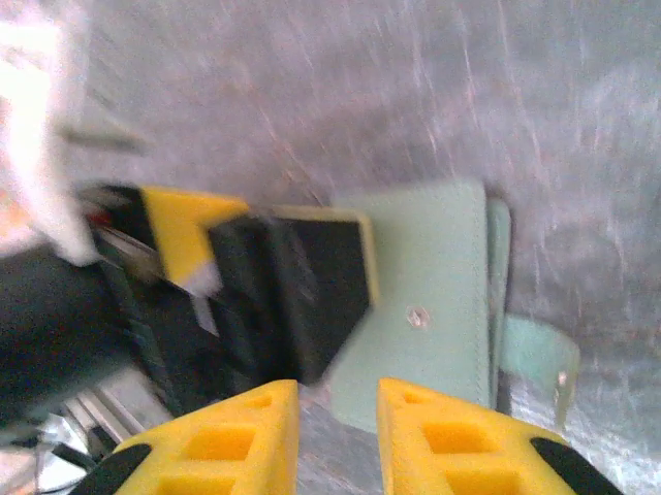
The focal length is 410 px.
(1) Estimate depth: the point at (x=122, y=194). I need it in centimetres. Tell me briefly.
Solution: Approximately 18.5 centimetres.
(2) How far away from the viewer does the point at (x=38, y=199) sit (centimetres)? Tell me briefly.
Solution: It's 11.4 centimetres away.
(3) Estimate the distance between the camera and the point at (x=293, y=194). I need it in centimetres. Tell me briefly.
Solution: About 22.0 centimetres from the camera.
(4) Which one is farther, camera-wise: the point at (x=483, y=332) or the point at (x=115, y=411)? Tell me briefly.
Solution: It's the point at (x=115, y=411).
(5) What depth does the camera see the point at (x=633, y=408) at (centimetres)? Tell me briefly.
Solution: It's 12.9 centimetres away.
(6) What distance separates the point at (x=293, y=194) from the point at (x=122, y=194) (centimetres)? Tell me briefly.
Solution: Around 8.3 centimetres, point to point.
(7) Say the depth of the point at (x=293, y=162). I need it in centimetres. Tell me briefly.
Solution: 21.8 centimetres from the camera.
